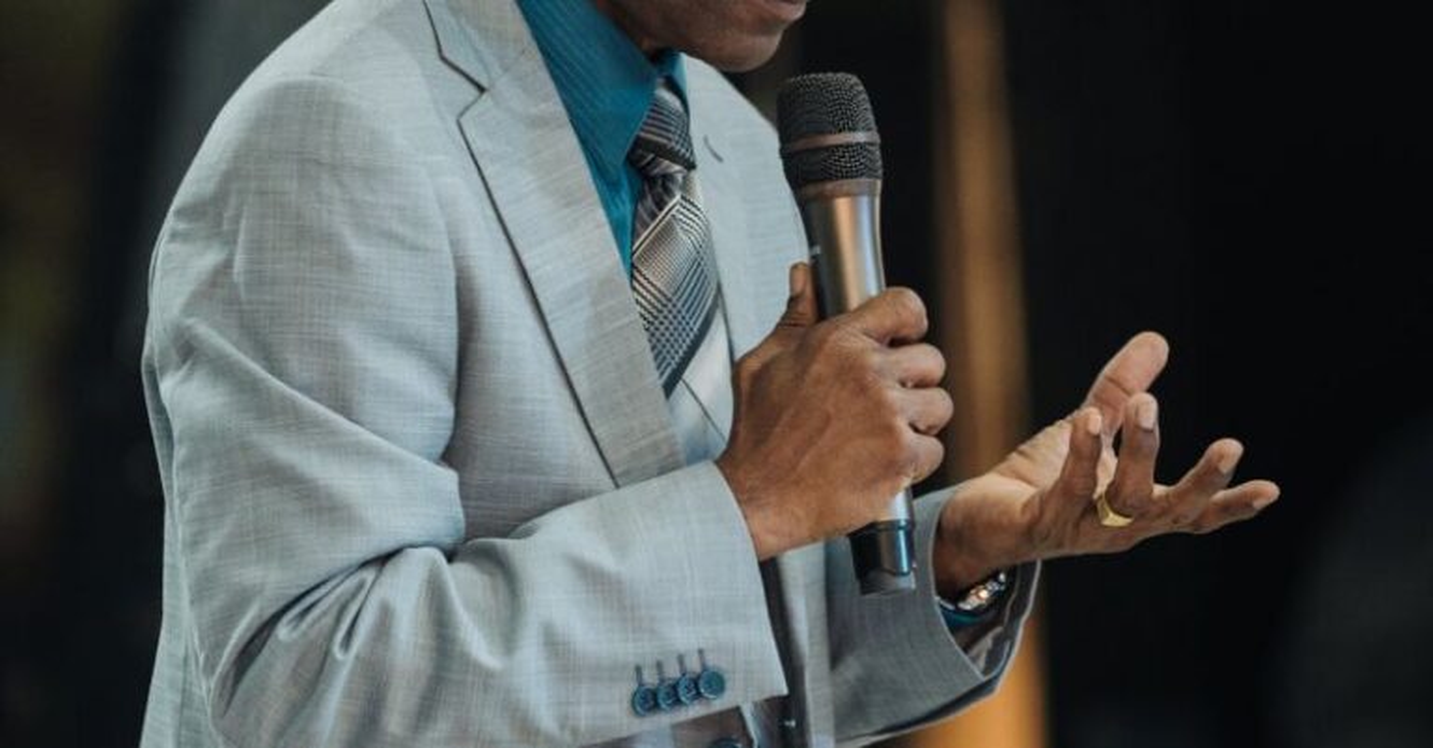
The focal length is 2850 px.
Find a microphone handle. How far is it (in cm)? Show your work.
Position in the image: (846, 291)
Opposite edges: (838, 183), (890, 594)
Apparent span = sqrt((890 - 838)**2 + (594 - 183)**2) = 414 px
Actual span ~ 19.2 cm
Depth = focal length * actual span / apparent span = 2850 * 19.2 / 414 = 132.2 cm
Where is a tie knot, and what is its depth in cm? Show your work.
Position in the image: (663, 137)
Opposite edges: (657, 176), (665, 79)
Apparent span = sqrt((665 - 657)**2 + (176 - 79)**2) = 97 px
Actual span ~ 5.0 cm
Depth = focal length * actual span / apparent span = 2850 * 5.0 / 97 = 146.9 cm
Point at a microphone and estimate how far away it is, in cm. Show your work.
Position in the image: (844, 260)
Opposite edges: (818, 73), (892, 592)
Apparent span = sqrt((892 - 818)**2 + (592 - 73)**2) = 524 px
Actual span ~ 24.5 cm
Depth = focal length * actual span / apparent span = 2850 * 24.5 / 524 = 133.3 cm
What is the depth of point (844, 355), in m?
1.297
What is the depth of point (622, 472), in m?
1.364
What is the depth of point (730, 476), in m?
1.323
